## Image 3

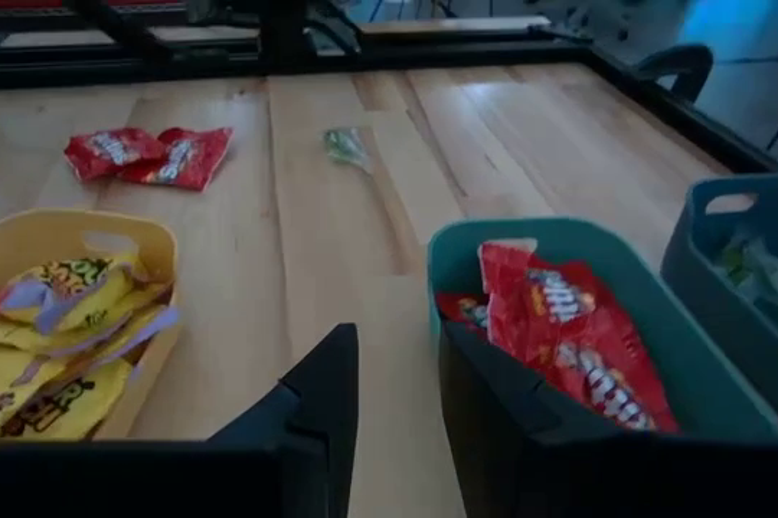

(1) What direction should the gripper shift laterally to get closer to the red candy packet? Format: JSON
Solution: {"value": "right"}
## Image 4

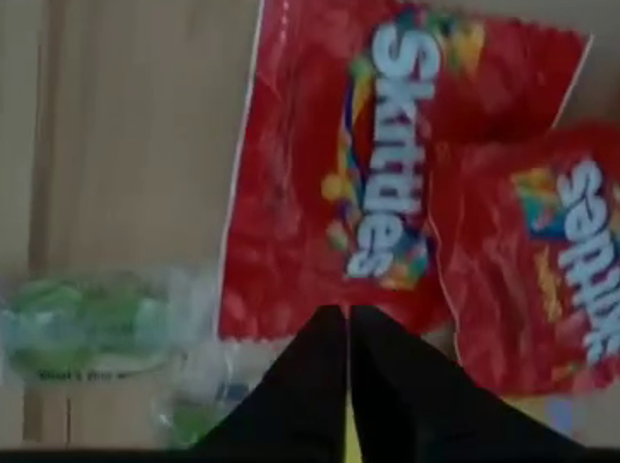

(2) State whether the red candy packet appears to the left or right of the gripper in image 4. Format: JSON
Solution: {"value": "right"}
